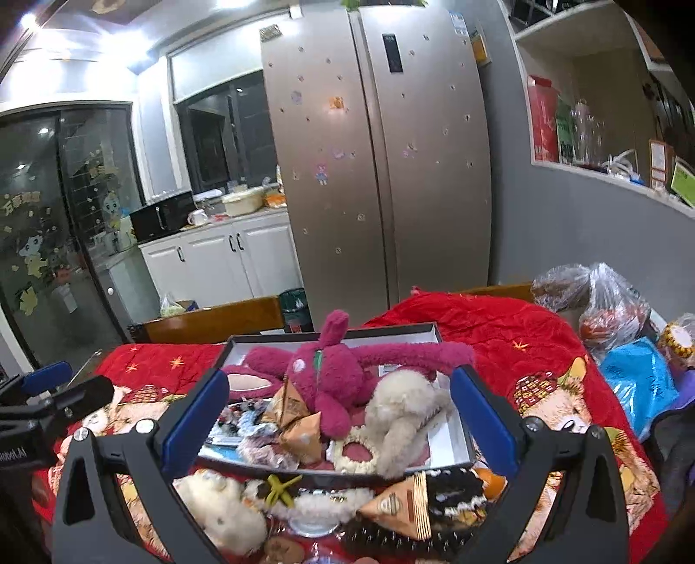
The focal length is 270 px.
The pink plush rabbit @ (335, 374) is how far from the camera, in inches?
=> 10.7 in
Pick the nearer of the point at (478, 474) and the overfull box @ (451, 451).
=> the point at (478, 474)
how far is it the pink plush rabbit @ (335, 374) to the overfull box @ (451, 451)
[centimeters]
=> 14.8 cm
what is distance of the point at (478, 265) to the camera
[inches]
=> 44.8 in
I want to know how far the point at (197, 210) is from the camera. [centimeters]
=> 166.7 cm
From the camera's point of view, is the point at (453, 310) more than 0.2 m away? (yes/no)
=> yes
